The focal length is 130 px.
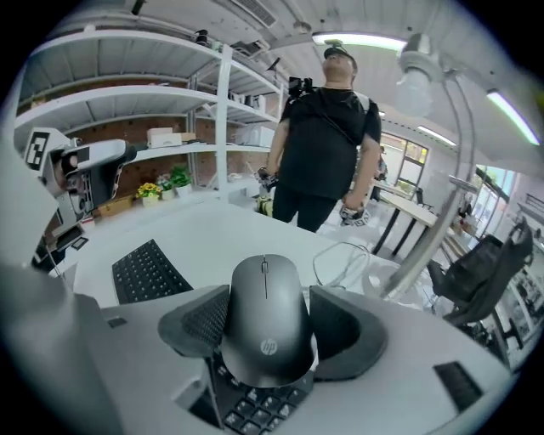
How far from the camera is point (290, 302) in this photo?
0.318ft

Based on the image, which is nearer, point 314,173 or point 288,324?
point 288,324

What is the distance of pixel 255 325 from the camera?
0.08 metres

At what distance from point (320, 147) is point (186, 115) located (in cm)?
148.6

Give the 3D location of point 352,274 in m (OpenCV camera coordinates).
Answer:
(0.188, 0.122, 0.257)

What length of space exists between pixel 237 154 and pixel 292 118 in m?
1.58

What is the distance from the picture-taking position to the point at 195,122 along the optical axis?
3.699 feet

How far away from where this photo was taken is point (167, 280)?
0.639 feet

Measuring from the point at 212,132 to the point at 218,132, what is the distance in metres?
0.72

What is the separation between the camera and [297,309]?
0.10m

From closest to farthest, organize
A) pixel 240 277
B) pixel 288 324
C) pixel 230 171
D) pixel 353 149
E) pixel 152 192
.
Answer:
pixel 288 324
pixel 240 277
pixel 353 149
pixel 152 192
pixel 230 171

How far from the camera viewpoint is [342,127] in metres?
0.51

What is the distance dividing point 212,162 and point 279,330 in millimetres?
2018

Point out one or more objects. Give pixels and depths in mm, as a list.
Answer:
- person (326,144): 567 mm
- mouse (264,330): 79 mm

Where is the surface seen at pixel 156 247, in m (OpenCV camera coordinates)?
(-0.283, 0.063, 0.254)

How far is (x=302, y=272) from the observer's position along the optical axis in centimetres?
26.8

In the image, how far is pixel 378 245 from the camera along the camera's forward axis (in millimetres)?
1385

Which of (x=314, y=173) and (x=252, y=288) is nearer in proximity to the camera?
(x=252, y=288)
